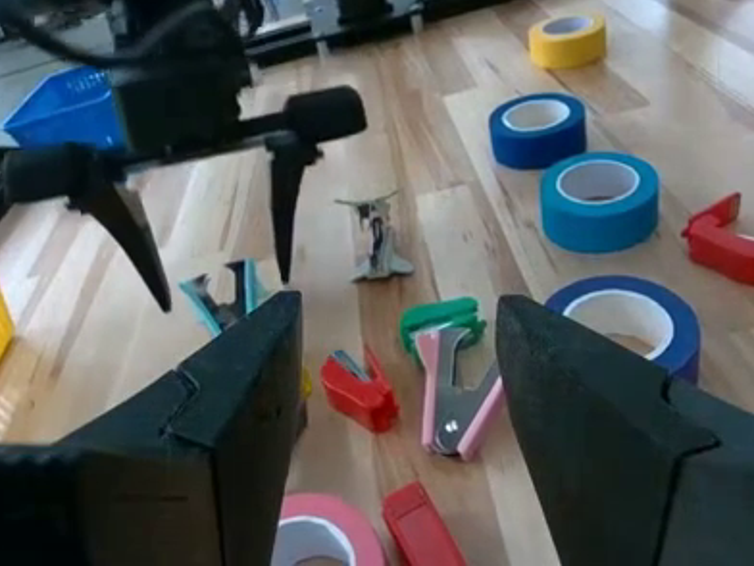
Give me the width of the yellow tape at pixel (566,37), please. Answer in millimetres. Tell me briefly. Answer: Around 61 mm across.
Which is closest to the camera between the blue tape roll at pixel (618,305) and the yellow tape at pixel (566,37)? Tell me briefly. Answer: The blue tape roll, by the look of it.
